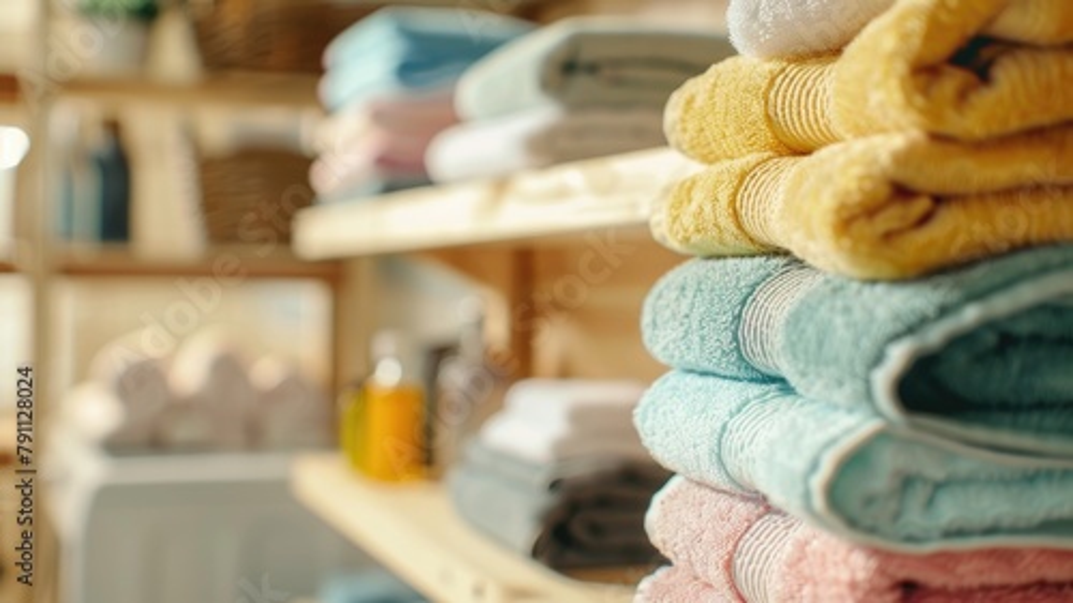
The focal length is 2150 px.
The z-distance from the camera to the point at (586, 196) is 2.34 m.
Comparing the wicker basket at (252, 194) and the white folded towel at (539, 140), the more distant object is the wicker basket.
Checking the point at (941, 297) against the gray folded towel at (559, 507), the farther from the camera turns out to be the gray folded towel at (559, 507).
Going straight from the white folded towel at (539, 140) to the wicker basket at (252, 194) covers 1.49 m.
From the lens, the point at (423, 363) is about 3.33 m away.
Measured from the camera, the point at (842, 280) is 1.72 m away.
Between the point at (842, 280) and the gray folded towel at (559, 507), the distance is 0.90 m.
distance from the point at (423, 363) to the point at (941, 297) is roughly 1.74 m
